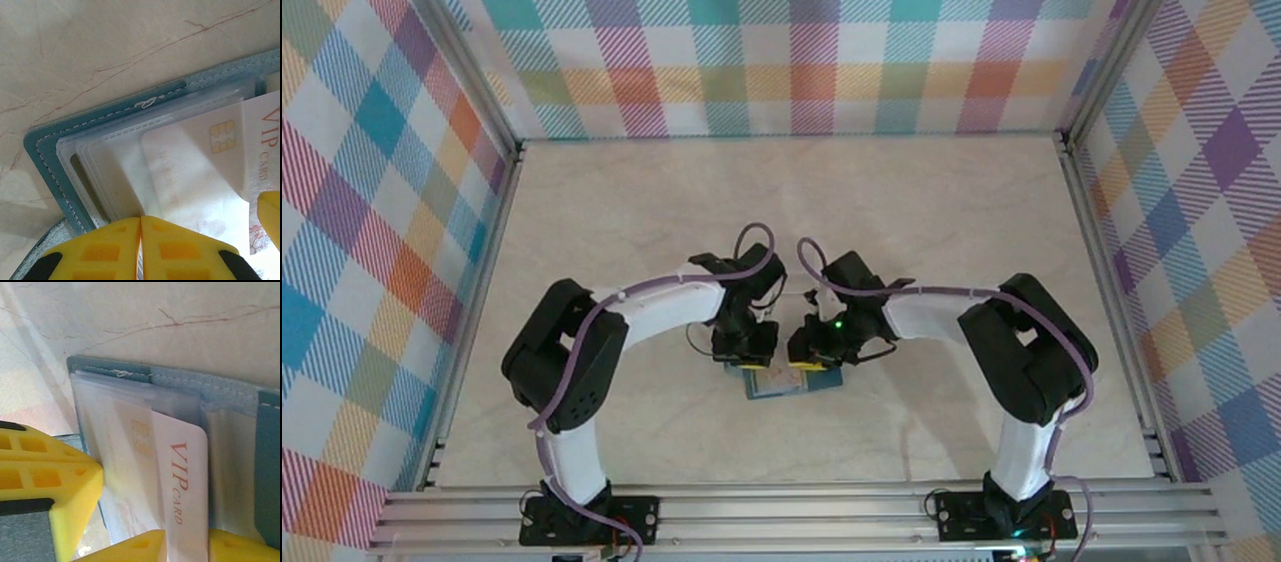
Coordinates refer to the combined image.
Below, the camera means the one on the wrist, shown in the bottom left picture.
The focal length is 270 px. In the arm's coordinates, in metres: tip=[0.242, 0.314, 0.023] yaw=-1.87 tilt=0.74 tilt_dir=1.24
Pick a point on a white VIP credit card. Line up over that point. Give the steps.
White VIP credit card: at (182, 474)
Going straight down, the gripper lands at: (185, 543)
Gap right in the picture ≈ 0.002 m
Gap up in the picture ≈ 0.029 m
Picture right, in the arm's axes = (cos(yaw), sin(yaw)) = (cos(-1.87), sin(-1.87)) = (-0.295, -0.956)
Picture up, in the arm's axes = (-sin(yaw), cos(yaw)) = (0.956, -0.295)
Move = gap right × picture right + gap up × picture up = 0.002 × (-0.295, -0.956) + 0.029 × (0.956, -0.295) = (0.027, -0.010) m
Goal = tip + move = (0.242, 0.314) + (0.027, -0.010) = (0.269, 0.304) m
Distance to move = √(0.027² + (-0.010)²) = 0.029 m
Lined up before the move (within 0.02 m)? 0.029 ≥ 0.02, so no
